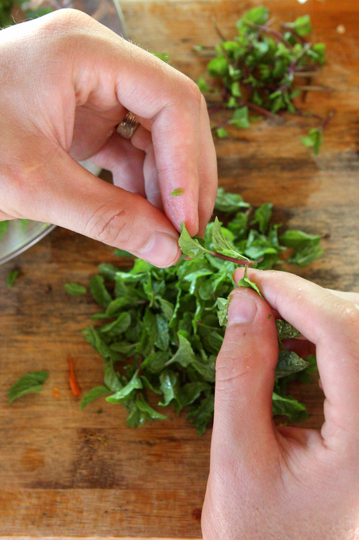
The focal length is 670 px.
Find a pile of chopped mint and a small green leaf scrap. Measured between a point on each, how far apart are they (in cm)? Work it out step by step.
Pile of chopped mint: at (188, 317), depth ≈ 32.9 cm
Small green leaf scrap: at (27, 384), depth ≈ 35.0 cm
Offset across the image ≈ 9.2 cm
Depth offset = 35.0 − 32.9 = 2.1 cm
Total distance = √(offset across the image² + depth offset²) = √(9.2² + 2.1²) = 9.4 cm
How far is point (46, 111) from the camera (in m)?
0.266
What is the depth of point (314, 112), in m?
0.401
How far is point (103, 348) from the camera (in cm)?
34.4
